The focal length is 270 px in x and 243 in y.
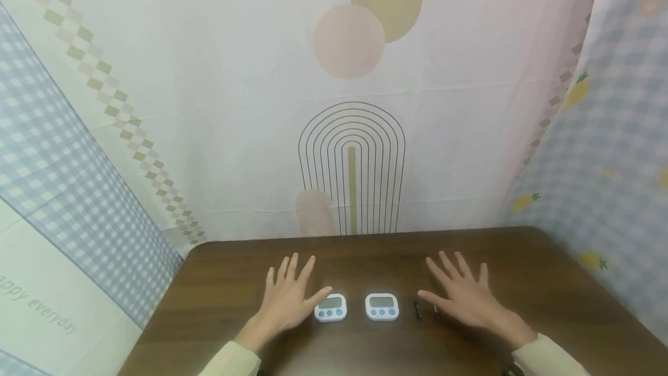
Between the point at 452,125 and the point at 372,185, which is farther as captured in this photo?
the point at 372,185

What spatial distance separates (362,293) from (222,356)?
0.295m

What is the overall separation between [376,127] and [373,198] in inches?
8.43

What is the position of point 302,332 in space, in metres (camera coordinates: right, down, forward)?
(-0.063, 0.323, 0.536)

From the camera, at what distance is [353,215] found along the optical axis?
0.727 metres

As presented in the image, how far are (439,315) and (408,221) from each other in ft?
0.899

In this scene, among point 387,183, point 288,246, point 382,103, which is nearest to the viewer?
point 382,103

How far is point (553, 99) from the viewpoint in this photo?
1.782 ft

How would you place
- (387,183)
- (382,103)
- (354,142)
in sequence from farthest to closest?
(387,183) → (354,142) → (382,103)

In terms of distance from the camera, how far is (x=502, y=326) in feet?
1.375

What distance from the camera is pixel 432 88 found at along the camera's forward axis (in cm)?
51.8

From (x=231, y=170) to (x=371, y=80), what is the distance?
380 mm

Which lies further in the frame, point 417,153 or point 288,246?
point 288,246

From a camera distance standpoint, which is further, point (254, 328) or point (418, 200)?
point (418, 200)

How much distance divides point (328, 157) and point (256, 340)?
1.347 feet

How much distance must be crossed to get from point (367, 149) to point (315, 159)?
124mm

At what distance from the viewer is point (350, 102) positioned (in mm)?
533

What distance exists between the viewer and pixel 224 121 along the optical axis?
546 mm

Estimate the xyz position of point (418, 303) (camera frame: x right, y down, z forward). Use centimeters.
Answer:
(18.2, 27.4, 56.6)

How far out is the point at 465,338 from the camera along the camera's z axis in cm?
49.4

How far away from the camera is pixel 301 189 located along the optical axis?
0.661m

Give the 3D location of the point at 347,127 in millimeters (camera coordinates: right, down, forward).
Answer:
(30, -145, 573)

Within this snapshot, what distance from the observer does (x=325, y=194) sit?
0.676m
